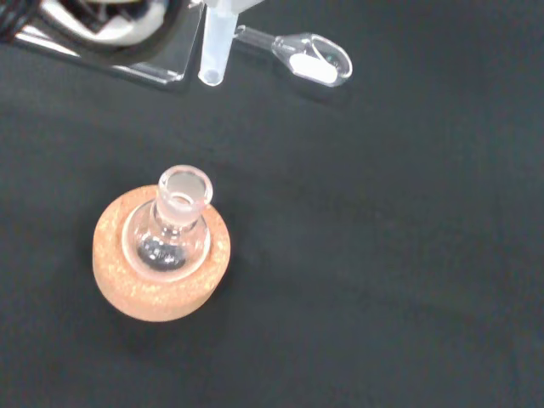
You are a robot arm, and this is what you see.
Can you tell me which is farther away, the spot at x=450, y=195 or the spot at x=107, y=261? The spot at x=450, y=195.
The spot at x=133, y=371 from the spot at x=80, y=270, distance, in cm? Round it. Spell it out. Seven centimetres.
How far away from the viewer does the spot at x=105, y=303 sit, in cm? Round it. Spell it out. Thirty centimetres.
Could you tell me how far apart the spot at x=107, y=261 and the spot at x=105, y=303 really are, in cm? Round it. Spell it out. Three centimetres.
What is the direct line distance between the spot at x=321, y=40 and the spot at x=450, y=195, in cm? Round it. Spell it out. Seventeen centimetres.
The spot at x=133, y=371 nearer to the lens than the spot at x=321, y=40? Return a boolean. True
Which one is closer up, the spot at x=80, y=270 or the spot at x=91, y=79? The spot at x=80, y=270.
